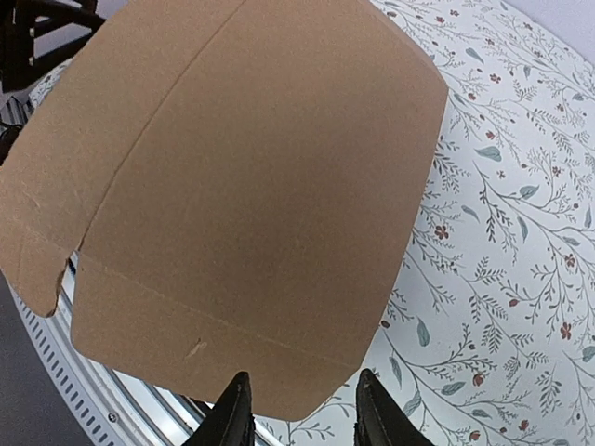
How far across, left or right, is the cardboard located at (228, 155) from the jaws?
3.6 cm to the left
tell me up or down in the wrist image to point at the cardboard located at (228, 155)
up
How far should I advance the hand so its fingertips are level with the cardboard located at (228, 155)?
9.0 cm
